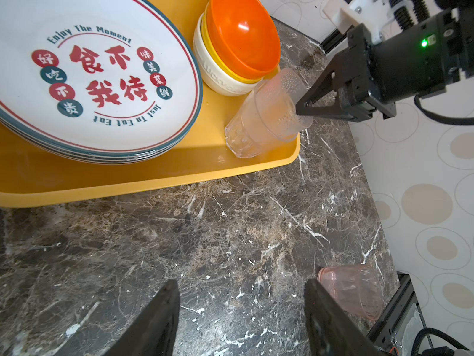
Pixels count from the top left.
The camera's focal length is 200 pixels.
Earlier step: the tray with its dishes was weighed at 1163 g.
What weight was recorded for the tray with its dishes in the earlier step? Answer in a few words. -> 1163 g
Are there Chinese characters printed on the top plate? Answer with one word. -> Yes
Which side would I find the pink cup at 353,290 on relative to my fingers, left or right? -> right
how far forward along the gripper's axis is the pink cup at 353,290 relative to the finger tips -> about 134 mm
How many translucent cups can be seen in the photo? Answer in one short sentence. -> There are two translucent cups.
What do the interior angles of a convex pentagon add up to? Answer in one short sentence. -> They add up to 540 degrees.
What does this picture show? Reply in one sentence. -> A black robot gripper is at a translucent cup in a yellow-orange tray that also holds plates and bowls, on a dark marbled surface.
